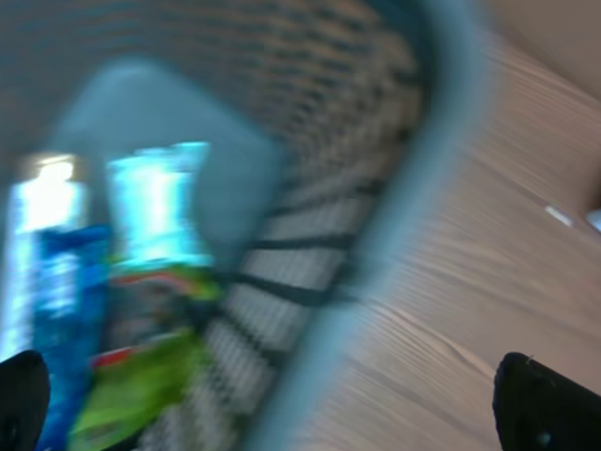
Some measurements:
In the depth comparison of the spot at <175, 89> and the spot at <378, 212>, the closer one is the spot at <378, 212>.
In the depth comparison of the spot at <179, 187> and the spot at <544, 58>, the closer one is the spot at <179, 187>.
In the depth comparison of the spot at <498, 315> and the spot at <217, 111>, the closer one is the spot at <217, 111>.
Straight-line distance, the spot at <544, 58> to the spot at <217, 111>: 43.9 centimeters.
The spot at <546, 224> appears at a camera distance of 54.9 centimeters.
